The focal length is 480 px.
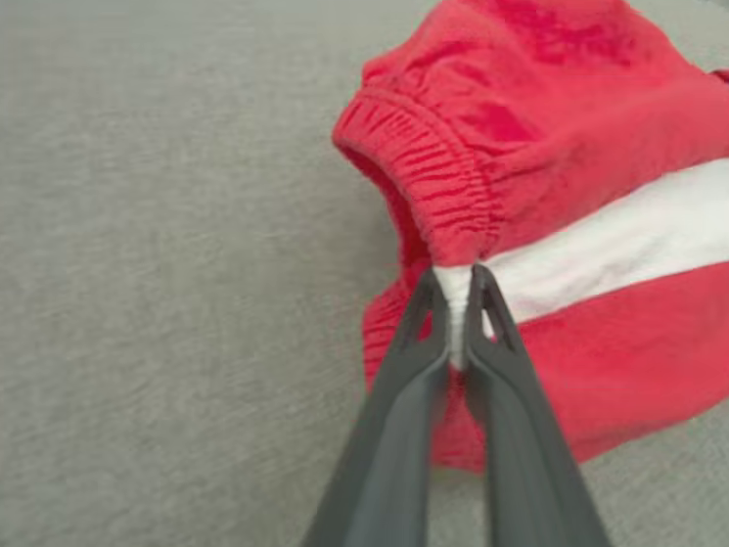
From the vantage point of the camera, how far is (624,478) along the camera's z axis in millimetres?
159

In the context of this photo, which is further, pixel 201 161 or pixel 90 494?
pixel 201 161

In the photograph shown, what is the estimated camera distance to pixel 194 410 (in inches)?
6.00

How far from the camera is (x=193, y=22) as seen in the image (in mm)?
259

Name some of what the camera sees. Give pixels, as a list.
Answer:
- waistband (443, 183)

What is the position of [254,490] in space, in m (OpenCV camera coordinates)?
(-0.031, 0.062, 0.144)

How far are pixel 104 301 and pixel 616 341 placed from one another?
6.41 inches

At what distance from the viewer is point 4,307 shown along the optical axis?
16.1 cm

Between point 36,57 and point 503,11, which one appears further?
point 36,57

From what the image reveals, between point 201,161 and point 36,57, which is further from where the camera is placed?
point 36,57

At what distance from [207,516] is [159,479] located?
0.67 inches

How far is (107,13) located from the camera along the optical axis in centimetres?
25.5

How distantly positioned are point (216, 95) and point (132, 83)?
1.40 inches

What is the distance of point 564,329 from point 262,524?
0.331 ft

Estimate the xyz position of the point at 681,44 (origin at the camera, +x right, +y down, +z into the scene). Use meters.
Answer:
(0.266, -0.195, 0.355)

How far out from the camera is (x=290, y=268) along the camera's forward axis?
0.594ft

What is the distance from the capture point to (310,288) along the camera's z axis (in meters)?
0.178

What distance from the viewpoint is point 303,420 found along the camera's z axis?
155 mm
